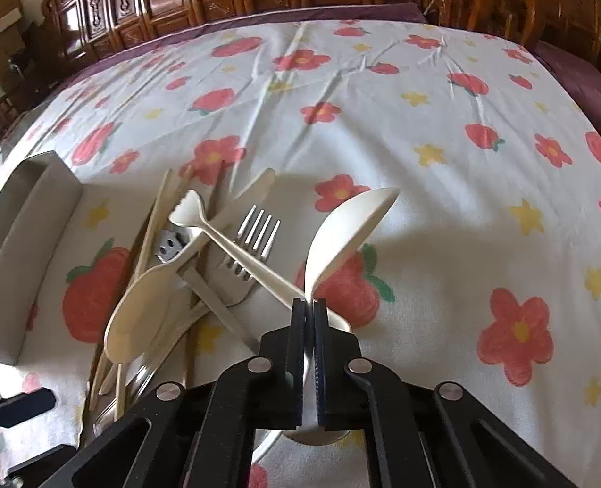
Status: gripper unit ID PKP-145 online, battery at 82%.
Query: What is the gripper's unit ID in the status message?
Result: The gripper's unit ID is PKP-145.
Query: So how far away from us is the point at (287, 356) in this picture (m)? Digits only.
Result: 0.086
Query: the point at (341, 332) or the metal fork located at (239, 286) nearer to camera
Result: point at (341, 332)
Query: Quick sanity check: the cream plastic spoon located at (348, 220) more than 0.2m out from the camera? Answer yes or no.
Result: No
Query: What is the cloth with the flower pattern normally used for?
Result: Covering a table
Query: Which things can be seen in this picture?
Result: There are forks, spoons, chopsticks, a grey-white box-like container, a patterned cloth, carved wooden furniture and a black gripper.
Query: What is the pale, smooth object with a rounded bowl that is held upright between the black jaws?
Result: A spoon
